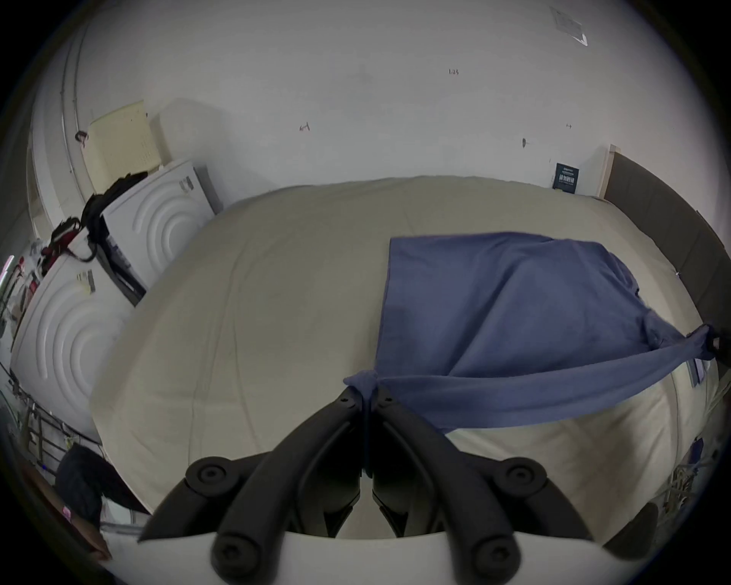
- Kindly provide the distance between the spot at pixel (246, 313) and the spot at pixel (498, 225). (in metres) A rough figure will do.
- 0.59 m.
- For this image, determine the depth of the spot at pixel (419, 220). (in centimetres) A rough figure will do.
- 50 cm.
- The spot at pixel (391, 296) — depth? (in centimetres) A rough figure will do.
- 33 cm.
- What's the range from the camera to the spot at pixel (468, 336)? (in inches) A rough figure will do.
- 11 in.
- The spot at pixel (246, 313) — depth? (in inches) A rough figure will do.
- 14 in.
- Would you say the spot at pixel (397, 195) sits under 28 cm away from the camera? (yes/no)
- No.
